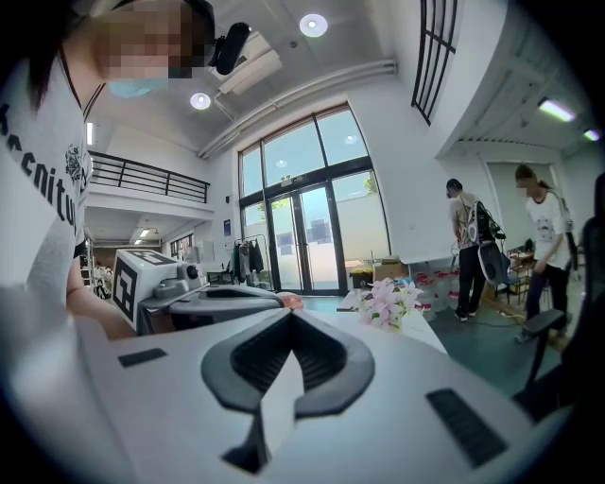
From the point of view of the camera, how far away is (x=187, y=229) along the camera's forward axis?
173.98 inches

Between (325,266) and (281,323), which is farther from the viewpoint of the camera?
(325,266)

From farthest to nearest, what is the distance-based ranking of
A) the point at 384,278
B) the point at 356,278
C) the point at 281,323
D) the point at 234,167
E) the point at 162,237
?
the point at 162,237, the point at 234,167, the point at 356,278, the point at 384,278, the point at 281,323

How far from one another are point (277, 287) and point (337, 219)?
6.822ft

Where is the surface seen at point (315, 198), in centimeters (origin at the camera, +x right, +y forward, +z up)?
(43.7, 296.4, 93.3)

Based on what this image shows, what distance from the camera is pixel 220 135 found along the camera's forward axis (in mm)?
3213

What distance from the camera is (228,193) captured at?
11.904 ft

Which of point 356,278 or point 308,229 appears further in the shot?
point 308,229

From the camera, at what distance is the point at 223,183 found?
3.715m

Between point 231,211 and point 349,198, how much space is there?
293.1 cm

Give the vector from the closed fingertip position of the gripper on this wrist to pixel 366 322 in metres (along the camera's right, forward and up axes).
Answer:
(0.194, 0.214, -0.159)

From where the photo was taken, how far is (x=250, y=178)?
3.684m

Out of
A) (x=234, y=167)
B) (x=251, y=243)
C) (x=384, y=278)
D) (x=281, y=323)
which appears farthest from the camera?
(x=234, y=167)

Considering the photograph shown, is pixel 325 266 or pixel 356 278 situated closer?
pixel 356 278

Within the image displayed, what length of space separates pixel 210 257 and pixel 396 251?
4511 mm

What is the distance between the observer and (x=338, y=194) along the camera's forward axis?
2741mm

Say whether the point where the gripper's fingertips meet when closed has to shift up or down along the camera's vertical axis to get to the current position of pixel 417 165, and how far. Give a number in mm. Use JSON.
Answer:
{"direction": "up", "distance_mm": 1329}

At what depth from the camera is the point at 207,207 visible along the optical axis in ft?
12.449

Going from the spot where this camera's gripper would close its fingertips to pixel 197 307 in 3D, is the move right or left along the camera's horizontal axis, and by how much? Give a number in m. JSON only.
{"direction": "left", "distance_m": 0.071}

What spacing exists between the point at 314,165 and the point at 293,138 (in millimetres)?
1045

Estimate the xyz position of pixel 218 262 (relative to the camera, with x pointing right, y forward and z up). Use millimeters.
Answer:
(-2164, 3781, -592)

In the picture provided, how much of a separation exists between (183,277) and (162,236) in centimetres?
706.9

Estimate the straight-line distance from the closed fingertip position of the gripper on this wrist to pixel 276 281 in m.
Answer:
3.371

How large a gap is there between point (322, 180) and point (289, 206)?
942mm

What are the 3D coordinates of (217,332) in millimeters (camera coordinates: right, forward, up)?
(-43, 66, -50)

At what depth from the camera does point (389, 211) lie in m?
2.061

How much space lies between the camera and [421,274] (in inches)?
59.67
